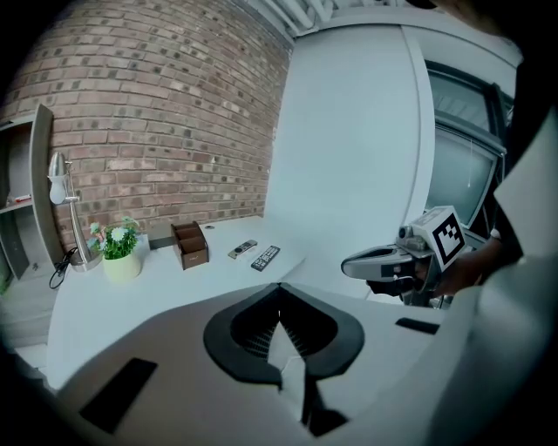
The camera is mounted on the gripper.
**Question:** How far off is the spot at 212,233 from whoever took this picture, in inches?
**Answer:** 26.9 inches, roughly.

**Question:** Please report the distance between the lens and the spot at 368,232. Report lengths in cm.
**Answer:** The spot at 368,232 sits about 74.0 centimetres away.

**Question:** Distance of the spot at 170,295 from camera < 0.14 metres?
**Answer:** No.

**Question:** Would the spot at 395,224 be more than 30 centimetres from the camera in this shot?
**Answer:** Yes.

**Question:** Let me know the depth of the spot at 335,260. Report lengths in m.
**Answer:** The spot at 335,260 sits about 0.888 metres away.

